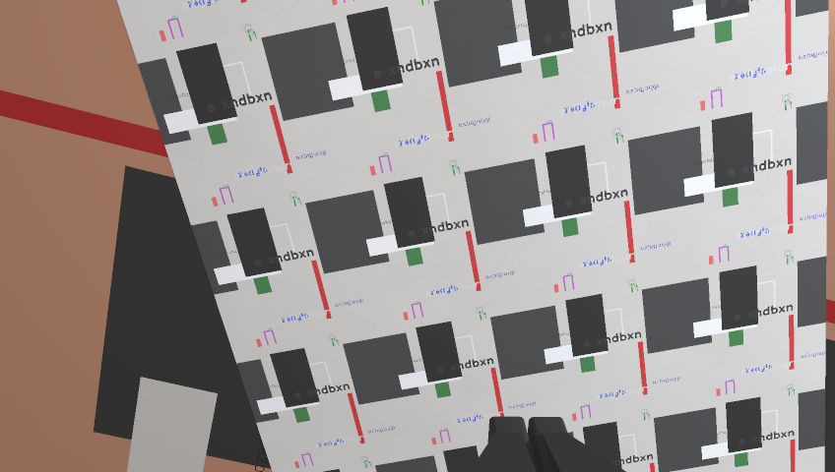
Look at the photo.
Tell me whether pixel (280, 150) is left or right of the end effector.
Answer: left
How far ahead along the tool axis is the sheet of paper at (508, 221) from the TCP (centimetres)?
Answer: 11.9 centimetres
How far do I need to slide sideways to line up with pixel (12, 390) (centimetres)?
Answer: left: 16.5 centimetres
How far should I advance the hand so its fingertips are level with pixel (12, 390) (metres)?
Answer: 0.117 metres
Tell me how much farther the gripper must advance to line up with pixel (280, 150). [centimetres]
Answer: 11.9 centimetres
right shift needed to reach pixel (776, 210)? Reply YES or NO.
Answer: YES
